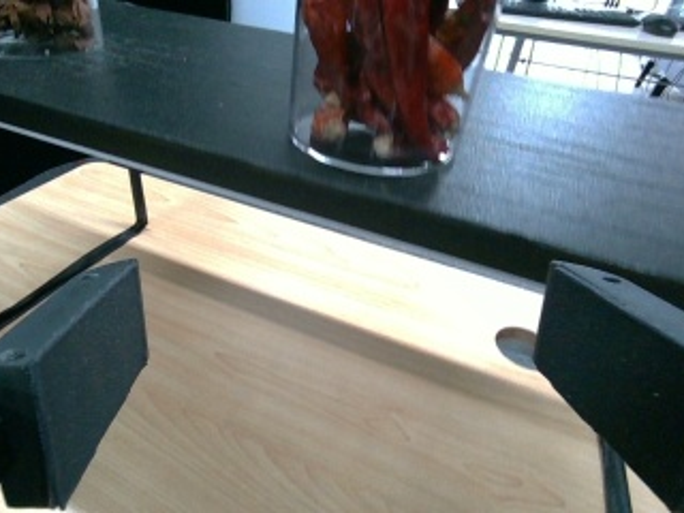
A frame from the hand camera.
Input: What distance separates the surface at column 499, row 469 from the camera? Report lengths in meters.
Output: About 0.286 meters
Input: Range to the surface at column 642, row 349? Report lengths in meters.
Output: About 0.076 meters
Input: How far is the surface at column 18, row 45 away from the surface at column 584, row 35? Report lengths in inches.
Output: About 50.7 inches
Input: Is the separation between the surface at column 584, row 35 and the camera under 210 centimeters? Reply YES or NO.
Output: YES
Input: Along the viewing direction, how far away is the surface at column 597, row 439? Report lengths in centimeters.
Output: About 31.7 centimeters
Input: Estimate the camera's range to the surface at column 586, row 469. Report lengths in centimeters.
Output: About 29.6 centimeters
